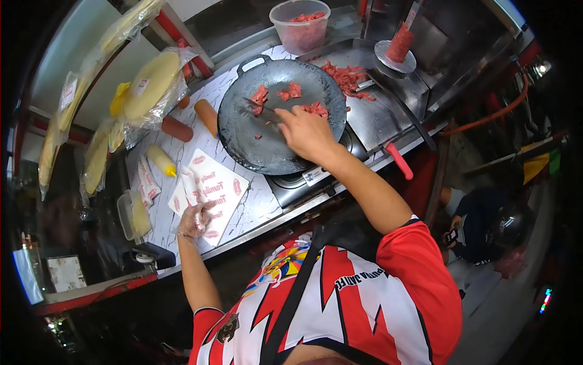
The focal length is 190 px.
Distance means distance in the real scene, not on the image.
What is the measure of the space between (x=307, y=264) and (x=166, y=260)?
0.532m

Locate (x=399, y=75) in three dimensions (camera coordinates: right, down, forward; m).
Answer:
(0.326, -0.326, 0.412)

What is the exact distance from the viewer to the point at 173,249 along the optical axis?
595mm

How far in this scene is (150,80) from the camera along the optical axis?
337 millimetres

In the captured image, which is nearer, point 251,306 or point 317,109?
point 251,306

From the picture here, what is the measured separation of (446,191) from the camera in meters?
0.962

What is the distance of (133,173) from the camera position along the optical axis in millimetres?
660

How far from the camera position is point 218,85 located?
0.643 meters

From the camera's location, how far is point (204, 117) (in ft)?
1.946

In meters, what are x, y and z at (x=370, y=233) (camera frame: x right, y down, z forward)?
(0.219, 0.130, 0.460)

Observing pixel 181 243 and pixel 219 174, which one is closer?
pixel 181 243

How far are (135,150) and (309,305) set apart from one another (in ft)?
3.189

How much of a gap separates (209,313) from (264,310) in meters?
0.218

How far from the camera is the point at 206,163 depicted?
598mm

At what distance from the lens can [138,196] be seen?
631 millimetres

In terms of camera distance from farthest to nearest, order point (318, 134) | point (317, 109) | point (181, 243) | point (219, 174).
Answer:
point (219, 174) → point (181, 243) → point (317, 109) → point (318, 134)

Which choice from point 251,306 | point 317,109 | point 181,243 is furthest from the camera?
point 181,243

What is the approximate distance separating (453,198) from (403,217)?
1132 millimetres

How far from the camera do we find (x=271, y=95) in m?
0.462

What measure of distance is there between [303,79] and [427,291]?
53.7 centimetres

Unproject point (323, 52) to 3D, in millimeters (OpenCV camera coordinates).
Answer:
(124, -486, 550)

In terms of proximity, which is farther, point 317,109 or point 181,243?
point 181,243

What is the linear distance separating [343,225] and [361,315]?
1.025 feet
